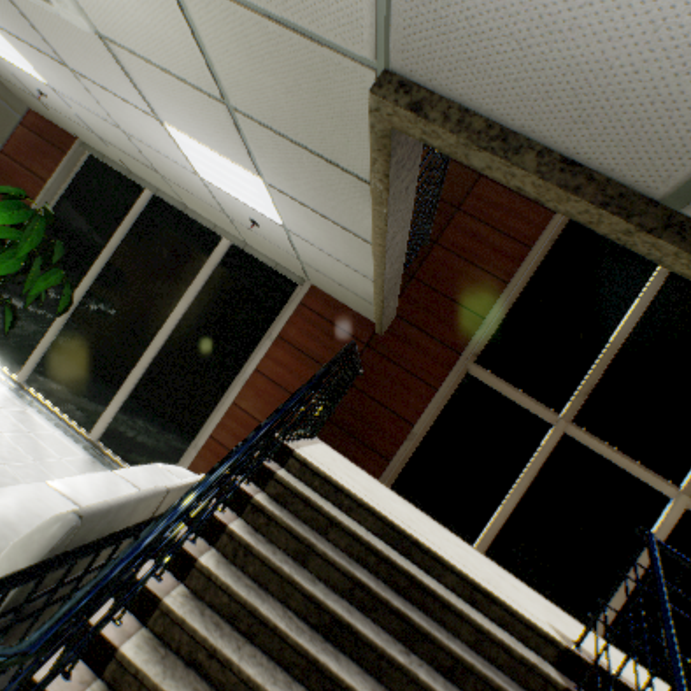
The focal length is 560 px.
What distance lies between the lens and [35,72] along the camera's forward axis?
5.20 meters

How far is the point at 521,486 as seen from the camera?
6.70 metres

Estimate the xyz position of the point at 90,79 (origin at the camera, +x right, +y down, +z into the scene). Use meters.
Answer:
(-2.10, -2.17, 4.31)

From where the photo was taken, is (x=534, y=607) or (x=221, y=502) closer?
(x=221, y=502)

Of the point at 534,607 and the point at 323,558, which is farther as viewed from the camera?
the point at 534,607

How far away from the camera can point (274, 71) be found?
2.41m

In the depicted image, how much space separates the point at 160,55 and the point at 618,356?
19.4 feet

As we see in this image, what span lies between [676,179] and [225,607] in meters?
2.89

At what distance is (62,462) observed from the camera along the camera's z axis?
228 inches

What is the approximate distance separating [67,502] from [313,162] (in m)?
2.80

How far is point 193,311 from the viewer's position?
23.8ft

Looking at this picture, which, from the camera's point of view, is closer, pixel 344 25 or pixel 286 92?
pixel 344 25

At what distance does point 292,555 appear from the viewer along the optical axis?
3.72 m

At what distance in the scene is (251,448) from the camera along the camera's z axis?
330cm

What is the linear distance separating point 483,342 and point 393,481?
77.2 inches

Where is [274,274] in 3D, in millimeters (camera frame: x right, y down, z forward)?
(-972, -925, 7262)

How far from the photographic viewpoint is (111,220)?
24.6 ft

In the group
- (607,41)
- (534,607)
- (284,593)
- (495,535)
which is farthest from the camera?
(495,535)

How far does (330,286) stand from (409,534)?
3.07 m

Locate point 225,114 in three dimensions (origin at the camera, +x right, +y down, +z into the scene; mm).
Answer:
(-730, -1369, 3247)

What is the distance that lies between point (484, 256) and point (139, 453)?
16.3 ft

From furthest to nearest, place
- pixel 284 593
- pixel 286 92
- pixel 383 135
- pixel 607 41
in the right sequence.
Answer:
pixel 284 593, pixel 286 92, pixel 383 135, pixel 607 41

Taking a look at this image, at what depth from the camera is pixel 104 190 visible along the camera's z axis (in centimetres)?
756
